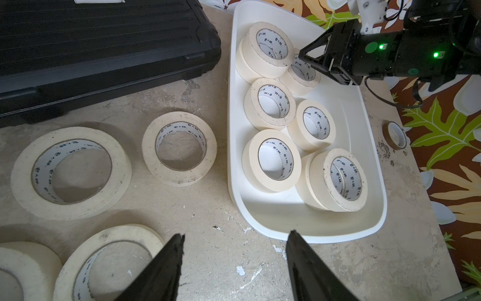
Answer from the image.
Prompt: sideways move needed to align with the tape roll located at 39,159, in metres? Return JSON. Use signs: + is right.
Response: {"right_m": -0.247}

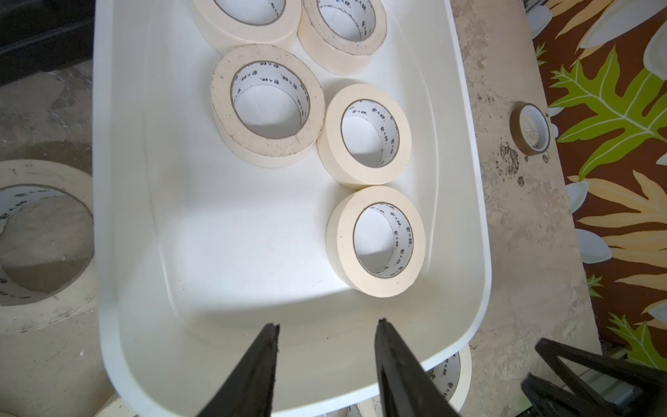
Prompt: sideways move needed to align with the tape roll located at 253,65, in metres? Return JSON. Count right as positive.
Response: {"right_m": -0.080}

